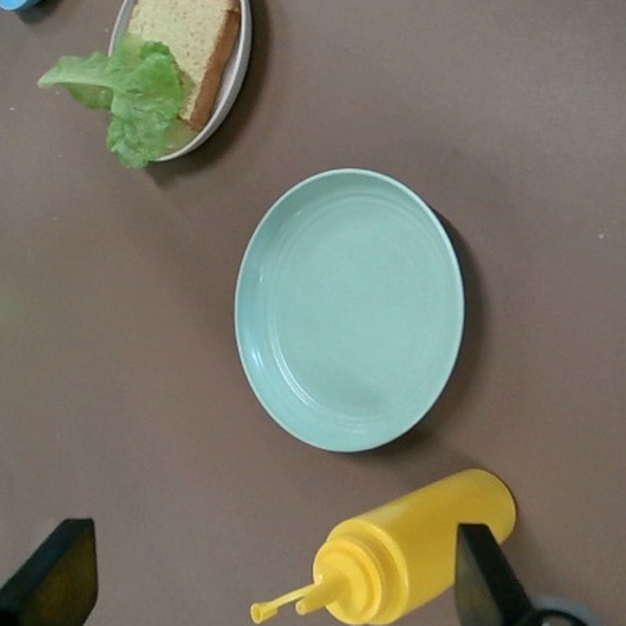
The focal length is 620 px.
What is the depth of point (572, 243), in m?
0.360
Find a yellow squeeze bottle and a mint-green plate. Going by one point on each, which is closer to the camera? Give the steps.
Yellow squeeze bottle: pixel (386, 560), depth ≈ 27.3 cm
Mint-green plate: pixel (351, 282), depth ≈ 44.9 cm
Depths: 27.3 < 44.9
Closer: yellow squeeze bottle
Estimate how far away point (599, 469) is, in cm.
34.8
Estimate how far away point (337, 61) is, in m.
0.473
